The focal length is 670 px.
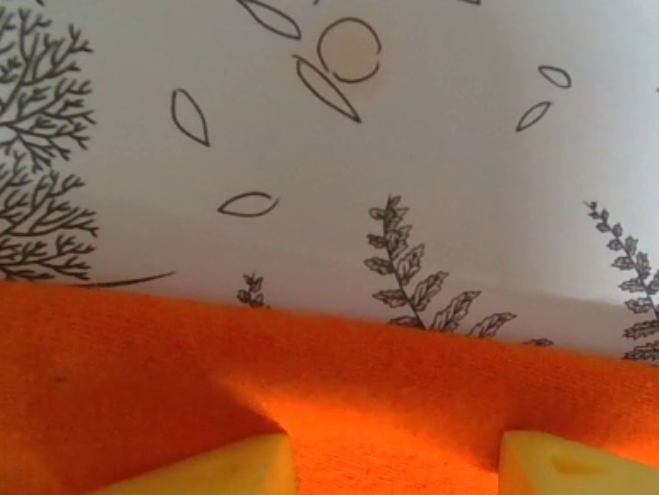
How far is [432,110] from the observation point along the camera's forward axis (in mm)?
79

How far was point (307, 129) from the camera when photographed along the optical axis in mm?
78

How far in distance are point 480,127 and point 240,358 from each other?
0.135 feet

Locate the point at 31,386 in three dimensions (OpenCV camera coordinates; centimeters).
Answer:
(-3.5, 1.6, 8.2)

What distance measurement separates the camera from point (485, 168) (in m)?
0.08

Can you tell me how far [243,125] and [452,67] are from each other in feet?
0.08

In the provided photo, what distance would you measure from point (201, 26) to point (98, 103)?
0.046ft

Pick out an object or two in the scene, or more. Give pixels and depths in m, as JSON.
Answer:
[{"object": "orange t-shirt", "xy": [36, 387], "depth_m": 0.082}]

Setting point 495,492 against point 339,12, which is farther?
point 495,492

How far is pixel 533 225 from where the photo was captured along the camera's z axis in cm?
8.8

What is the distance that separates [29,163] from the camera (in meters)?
0.08

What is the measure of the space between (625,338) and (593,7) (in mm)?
49

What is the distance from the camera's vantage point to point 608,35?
7.9 cm

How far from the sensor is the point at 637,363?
0.327ft

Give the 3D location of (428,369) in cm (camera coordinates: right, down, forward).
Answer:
(1.3, 1.6, 8.6)

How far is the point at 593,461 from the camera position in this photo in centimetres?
7.7
